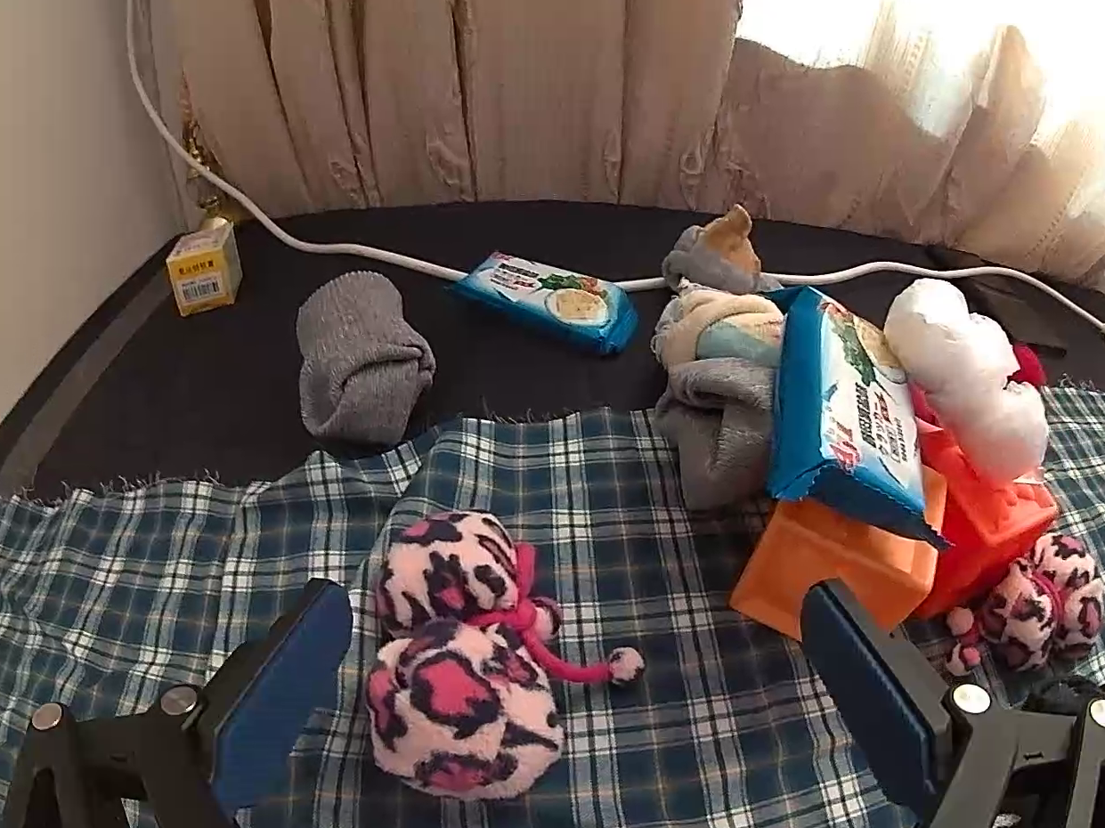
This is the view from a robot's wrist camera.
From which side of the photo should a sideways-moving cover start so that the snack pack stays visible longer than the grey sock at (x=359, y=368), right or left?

Left.

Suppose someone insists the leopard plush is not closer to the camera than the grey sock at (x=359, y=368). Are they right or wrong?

Wrong.

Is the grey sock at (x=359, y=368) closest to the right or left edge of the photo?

Left.

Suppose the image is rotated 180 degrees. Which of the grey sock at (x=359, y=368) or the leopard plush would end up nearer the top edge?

The leopard plush.

